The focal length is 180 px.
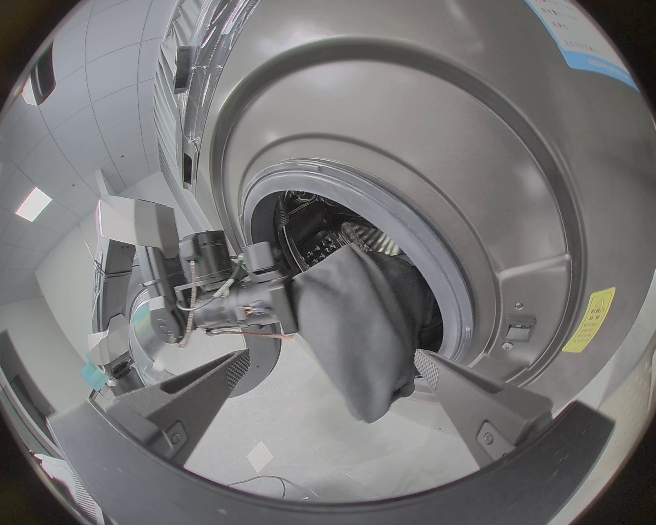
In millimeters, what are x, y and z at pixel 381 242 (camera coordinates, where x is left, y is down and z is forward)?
(-144, -56, 472)

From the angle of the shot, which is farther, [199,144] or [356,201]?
[199,144]

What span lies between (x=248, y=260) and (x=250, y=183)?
0.270ft

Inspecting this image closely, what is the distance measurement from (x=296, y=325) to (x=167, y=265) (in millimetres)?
187

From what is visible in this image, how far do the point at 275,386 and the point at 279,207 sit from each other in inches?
30.24

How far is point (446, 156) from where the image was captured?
6.2cm

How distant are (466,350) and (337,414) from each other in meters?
0.554

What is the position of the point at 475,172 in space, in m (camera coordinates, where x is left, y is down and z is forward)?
(-0.063, -0.039, 0.057)

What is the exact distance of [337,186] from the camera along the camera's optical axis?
0.106 meters

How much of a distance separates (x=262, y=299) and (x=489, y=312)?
0.193m

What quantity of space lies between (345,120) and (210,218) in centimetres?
37.3

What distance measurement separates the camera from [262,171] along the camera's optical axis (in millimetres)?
145

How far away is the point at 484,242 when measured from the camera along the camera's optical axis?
0.237 ft

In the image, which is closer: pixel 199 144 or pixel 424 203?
pixel 424 203

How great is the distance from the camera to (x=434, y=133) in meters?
0.059

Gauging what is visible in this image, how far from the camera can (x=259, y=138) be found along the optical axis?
0.406 ft

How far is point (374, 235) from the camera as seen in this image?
1.568ft

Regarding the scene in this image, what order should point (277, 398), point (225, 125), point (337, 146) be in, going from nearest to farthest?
point (337, 146)
point (225, 125)
point (277, 398)

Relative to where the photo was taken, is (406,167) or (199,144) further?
(199,144)

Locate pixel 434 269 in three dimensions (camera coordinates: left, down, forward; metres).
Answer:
(-0.064, 0.004, 0.097)

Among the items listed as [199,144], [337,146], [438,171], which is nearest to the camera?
[438,171]

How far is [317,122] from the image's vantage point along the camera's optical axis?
8.8cm

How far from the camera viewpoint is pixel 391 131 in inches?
2.74
